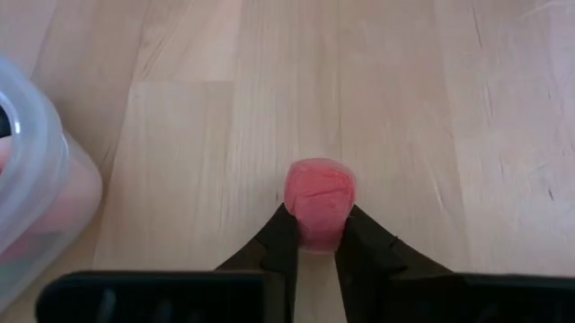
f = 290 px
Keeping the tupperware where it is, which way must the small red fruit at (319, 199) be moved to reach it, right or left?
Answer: Left.
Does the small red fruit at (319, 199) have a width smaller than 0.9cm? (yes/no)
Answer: No.
